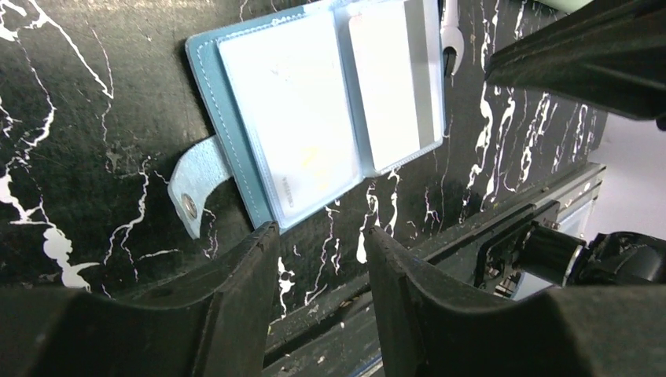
The distance between the lens and pixel (66,72) is 115 millimetres.
Pixel (79,108) sits 120 millimetres from the camera.
Between pixel (236,89) and pixel (56,54), the nearer to the camera turns out to be pixel (56,54).
The estimated distance from pixel (424,164) to pixel (79,108) is 216 millimetres.
